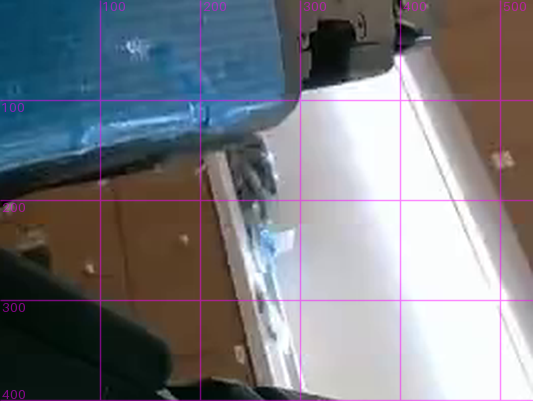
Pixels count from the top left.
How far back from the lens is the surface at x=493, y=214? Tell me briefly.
Looks like 6.9 feet.
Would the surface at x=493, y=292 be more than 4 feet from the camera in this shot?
yep
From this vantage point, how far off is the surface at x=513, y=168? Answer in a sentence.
The camera is 6.9 feet from the surface at x=513, y=168.
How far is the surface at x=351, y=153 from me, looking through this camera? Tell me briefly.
Roughly 7.8 feet.
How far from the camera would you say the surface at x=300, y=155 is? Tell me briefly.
Maybe 7.9 feet.
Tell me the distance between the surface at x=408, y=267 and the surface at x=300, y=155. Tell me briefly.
~1.6 feet
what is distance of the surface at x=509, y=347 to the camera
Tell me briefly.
Depth: 6.5 feet.
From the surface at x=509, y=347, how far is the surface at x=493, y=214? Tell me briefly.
Estimated: 1.2 feet.
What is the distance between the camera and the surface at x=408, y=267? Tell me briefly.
Estimated at 7.1 feet.
